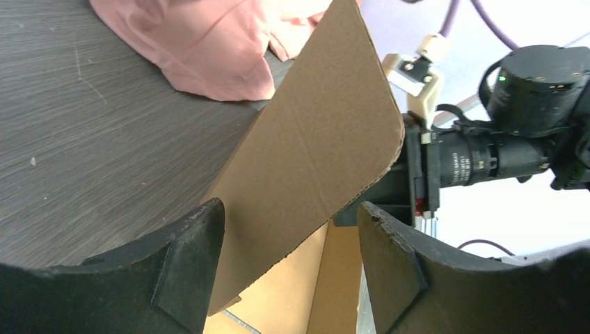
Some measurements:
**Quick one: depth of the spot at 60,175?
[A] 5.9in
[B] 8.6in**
B

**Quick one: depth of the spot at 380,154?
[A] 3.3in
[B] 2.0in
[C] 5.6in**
A

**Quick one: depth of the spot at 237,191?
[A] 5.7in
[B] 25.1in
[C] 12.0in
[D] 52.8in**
A

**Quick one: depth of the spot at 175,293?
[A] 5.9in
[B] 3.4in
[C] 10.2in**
B

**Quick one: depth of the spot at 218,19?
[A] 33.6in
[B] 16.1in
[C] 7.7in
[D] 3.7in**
B

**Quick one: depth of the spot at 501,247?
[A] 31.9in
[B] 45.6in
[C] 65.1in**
A

